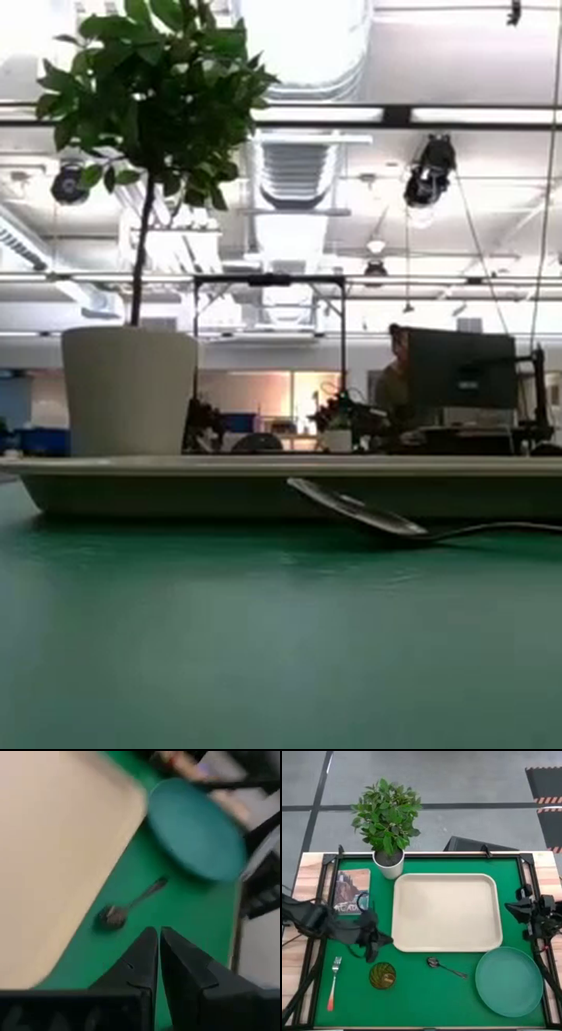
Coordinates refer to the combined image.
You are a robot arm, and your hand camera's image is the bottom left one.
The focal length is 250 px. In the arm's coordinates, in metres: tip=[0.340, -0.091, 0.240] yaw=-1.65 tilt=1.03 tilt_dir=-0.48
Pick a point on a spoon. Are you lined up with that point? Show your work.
Spoon: at (130, 905)
Where the gripper would land if it went straight down: (28, 1006)
Offset right in the picture: about 0.127 m
Offset up in the picture: about 0.165 m
Picture right, in the arm's axes = (cos(yaw), sin(yaw)) = (cos(-1.65), sin(-1.65)) = (-0.079, -0.997)
Picture up, in the arm's axes = (-sin(yaw), cos(yaw)) = (0.997, -0.079)
Move = offset right * picture right + offset up * picture up = 0.127 * (-0.079, -0.997) + 0.165 * (0.997, -0.079) = (0.154, -0.140) m
New position = tip + move = (0.340, -0.091) + (0.154, -0.140) = (0.494, -0.231) m
Length of the move = sqrt(0.154^2 + (-0.140)^2) = 0.208 m
Lined up (within 0.02 m)? 0.208 >= 0.02, so no
